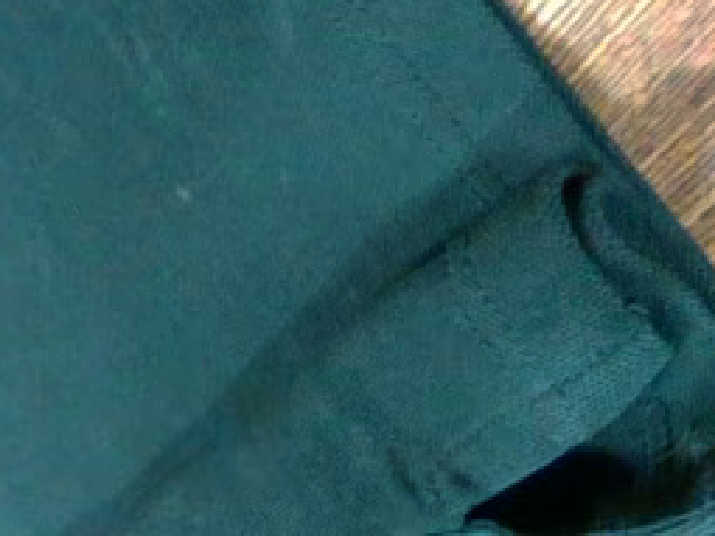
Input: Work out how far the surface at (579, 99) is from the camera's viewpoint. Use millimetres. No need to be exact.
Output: 135
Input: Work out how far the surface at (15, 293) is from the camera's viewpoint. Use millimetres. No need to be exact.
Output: 198
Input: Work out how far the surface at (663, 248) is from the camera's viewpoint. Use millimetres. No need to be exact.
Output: 131
